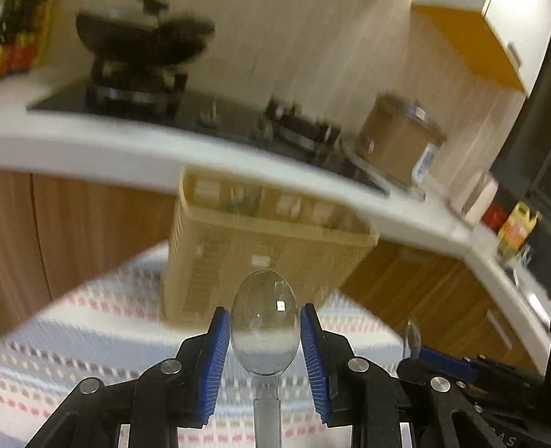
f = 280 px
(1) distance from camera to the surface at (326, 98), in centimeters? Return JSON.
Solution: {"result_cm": 93.2}
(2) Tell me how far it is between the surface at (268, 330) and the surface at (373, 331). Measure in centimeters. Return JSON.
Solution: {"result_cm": 30.0}
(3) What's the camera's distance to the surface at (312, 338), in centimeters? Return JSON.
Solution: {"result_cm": 9.2}
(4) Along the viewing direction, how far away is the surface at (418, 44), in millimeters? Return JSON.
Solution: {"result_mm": 848}
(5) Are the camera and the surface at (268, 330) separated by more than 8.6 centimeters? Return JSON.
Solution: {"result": true}
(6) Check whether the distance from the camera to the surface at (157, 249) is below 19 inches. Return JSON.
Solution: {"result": true}
